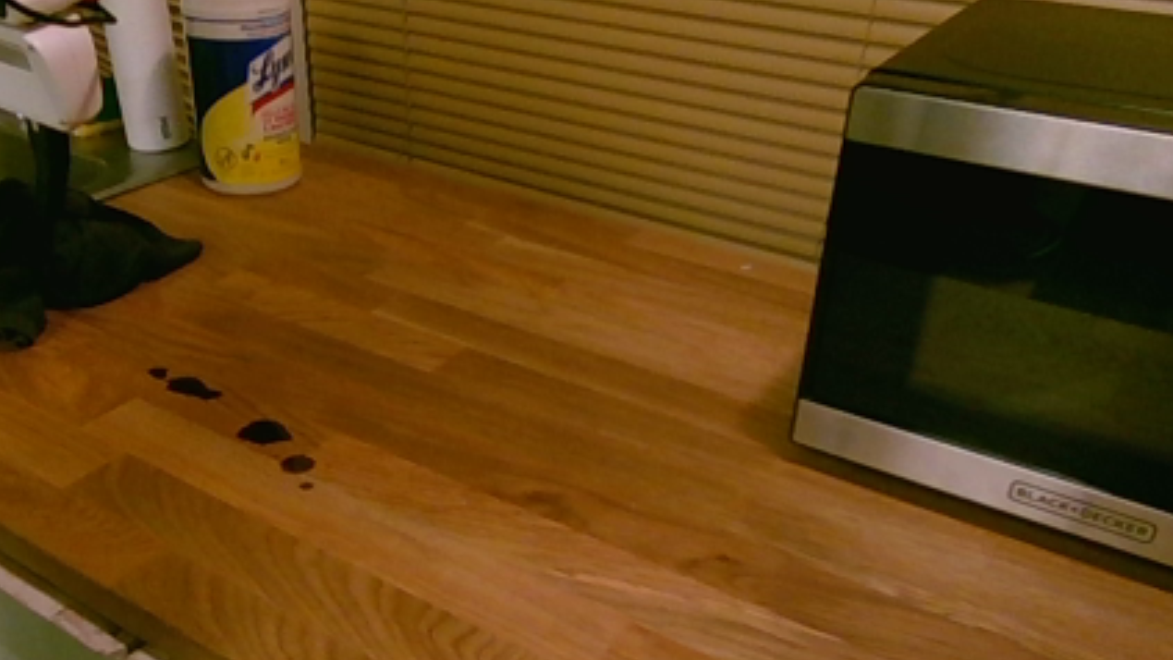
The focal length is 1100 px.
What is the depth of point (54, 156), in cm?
82.3
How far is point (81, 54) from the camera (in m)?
0.758
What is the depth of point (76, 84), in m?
0.761
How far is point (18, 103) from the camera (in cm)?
78.2
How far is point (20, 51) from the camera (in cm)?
75.5
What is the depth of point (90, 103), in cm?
77.7
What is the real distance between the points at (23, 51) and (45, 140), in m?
0.071
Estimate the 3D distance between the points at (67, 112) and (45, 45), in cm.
4.7
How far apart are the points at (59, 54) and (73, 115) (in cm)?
4.3
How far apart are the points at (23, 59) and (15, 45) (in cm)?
1.0
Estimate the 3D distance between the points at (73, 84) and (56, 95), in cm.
1.4
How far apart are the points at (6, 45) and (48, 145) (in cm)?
7.8
